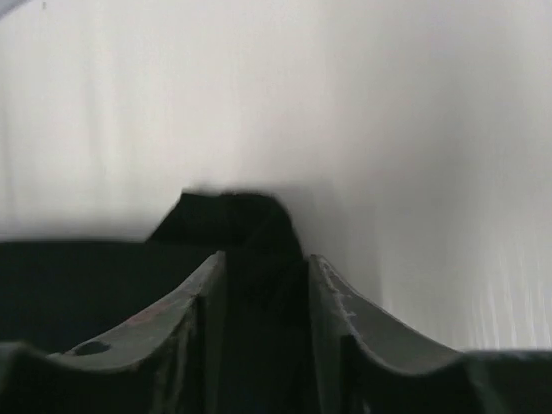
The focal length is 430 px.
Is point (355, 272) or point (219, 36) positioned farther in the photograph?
point (219, 36)

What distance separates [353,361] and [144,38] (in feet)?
0.700

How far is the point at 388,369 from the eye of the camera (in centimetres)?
5.7

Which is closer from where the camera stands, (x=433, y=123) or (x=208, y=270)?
(x=208, y=270)

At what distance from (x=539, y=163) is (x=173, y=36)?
0.177m

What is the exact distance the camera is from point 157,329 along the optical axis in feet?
0.275

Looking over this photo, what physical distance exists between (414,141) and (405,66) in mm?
29

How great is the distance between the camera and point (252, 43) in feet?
0.646

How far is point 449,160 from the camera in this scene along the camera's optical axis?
154 millimetres

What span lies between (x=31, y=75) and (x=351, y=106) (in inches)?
9.01

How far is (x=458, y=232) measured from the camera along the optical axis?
5.99 inches

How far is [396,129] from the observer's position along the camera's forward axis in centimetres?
16.4

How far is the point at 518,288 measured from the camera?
0.142 meters

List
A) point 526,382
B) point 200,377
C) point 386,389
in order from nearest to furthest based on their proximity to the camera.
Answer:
point 526,382 < point 386,389 < point 200,377

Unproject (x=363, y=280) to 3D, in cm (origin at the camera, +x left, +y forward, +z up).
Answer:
(-3.5, 17.1, -2.9)

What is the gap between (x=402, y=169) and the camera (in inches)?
6.39

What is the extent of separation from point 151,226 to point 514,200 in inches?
6.68

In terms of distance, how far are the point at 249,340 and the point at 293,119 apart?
0.094 metres

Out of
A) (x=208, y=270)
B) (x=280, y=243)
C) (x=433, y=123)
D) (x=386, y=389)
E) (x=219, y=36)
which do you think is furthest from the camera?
(x=219, y=36)

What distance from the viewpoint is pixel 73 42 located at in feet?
0.863

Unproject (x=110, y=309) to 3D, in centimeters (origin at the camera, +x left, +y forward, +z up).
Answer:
(8.4, 22.0, -5.2)

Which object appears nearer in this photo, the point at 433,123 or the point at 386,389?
the point at 386,389

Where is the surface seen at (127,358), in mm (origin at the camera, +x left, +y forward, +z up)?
(23, 66, -23)
